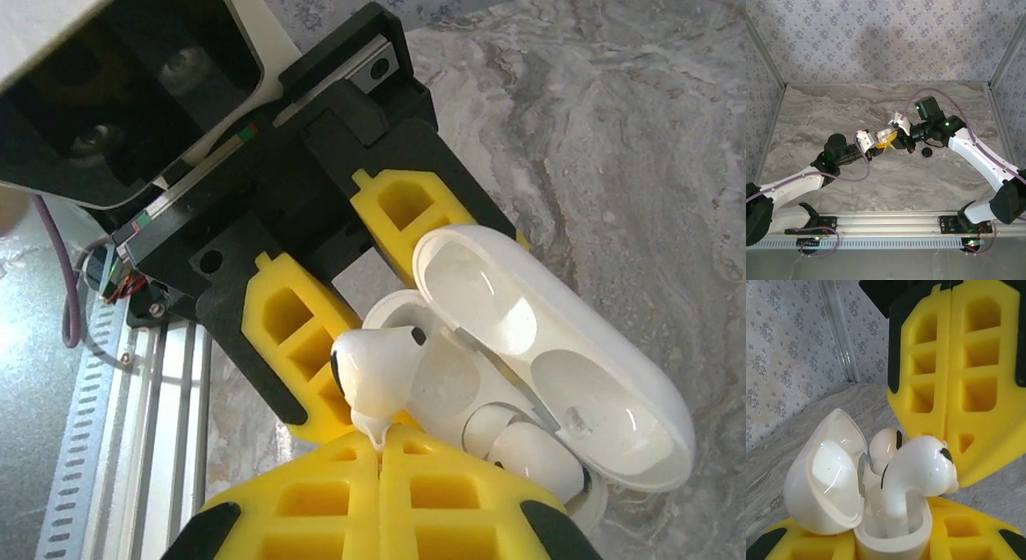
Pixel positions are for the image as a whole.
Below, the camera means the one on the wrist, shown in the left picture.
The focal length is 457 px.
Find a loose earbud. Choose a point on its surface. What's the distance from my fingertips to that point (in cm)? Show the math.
Where the fingertips would meet: pixel (380, 452), depth ~ 9.4 cm
Loose earbud: pixel (379, 368), depth ~ 7.7 cm
Ahead = object depth - fingertip depth = 7.7 - 9.4 = -1.7 cm
Right of the fingertips ~ 0.0 cm
Down from the fingertips ~ -2.1 cm
Straight-line distance = sqrt(ahead**2 + right**2 + down**2) = sqrt((-1.7)**2 + 0.0**2 + (-2.1)**2) = 2.7 cm
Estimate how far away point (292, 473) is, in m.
0.07
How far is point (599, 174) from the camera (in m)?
0.41
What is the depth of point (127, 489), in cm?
35.8
